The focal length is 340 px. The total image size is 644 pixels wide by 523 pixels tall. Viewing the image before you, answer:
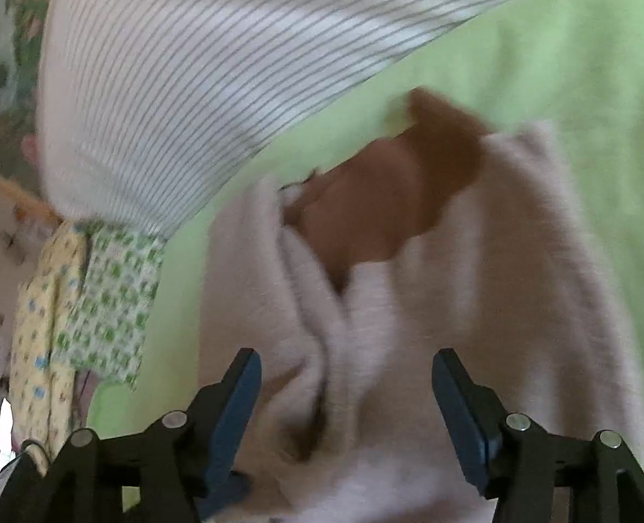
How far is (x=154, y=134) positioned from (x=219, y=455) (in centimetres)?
40.4

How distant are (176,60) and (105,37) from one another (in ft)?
0.290

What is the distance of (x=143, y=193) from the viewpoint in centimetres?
49.4

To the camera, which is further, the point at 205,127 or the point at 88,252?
the point at 88,252

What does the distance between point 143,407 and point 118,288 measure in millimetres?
259

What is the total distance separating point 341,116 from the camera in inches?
11.10

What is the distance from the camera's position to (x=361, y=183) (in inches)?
9.08

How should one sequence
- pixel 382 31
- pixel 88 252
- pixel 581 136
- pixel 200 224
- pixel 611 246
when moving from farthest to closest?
pixel 88 252
pixel 200 224
pixel 382 31
pixel 581 136
pixel 611 246

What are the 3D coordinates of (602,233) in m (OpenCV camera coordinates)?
(0.123, -0.013, 0.113)

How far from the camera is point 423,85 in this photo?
21.6cm

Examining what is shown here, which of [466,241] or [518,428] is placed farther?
[466,241]

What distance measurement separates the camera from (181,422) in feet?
0.245

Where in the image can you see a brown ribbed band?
(393, 190)

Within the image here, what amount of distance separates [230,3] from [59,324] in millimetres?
745

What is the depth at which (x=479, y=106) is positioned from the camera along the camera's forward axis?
0.190 metres

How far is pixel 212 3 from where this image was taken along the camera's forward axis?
0.210 meters

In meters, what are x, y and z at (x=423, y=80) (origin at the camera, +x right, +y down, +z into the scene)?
(0.072, -0.134, 0.218)

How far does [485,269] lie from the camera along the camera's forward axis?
144 mm
